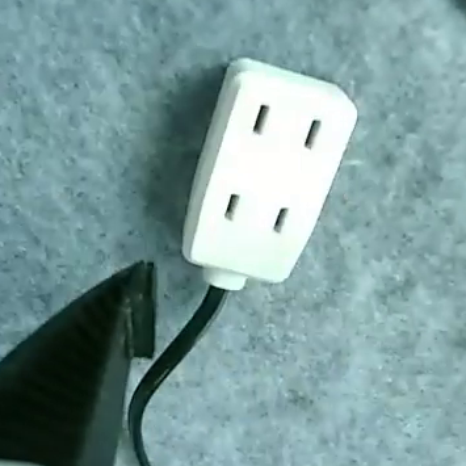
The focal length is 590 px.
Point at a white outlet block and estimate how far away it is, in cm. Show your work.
Position in the image: (271, 171)
Edges: (200, 161), (325, 200)
Span in the image = sqrt((325 - 200)^2 + (200 - 161)^2) = 131 px
Real span ≈ 3.1 cm
Distance from the camera = focal length * real span / span in the image = 590 * 3.1 / 131 = 14.0 cm
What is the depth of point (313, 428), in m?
0.18
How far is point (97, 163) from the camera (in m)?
0.15
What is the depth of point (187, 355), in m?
0.17
